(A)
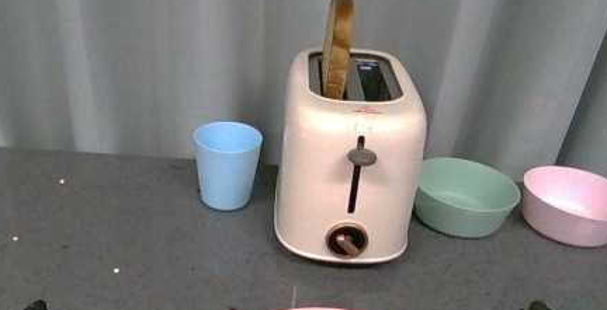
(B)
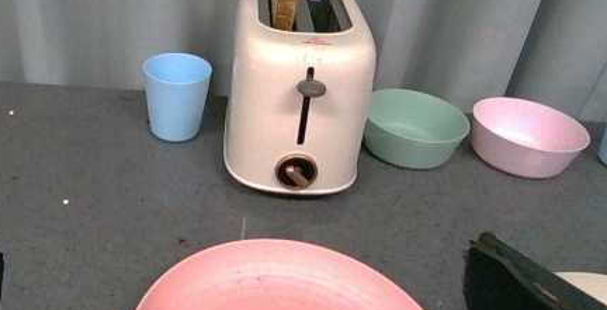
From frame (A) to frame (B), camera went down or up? Down
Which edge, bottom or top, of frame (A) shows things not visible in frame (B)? Top
